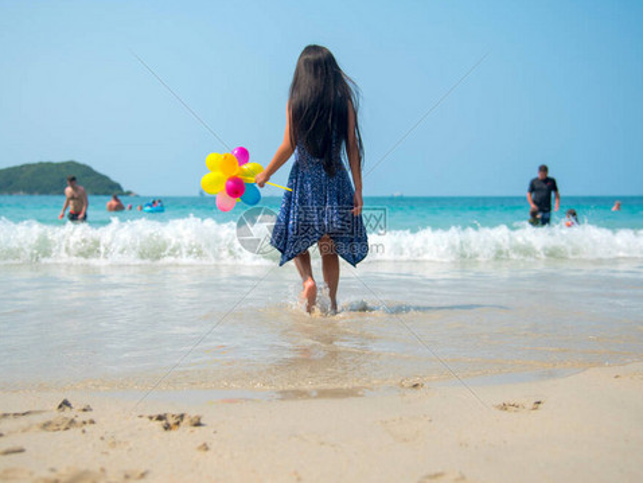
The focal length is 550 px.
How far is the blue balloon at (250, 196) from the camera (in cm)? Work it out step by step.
Edge pixels: (250, 183), (250, 206)
Actual size ≈ 18.3 cm
Apparent size = 206 - 183 = 23 px
Depth = focal length · actual size / apparent size = 550 · 18.3 / 23 = 437.6 cm
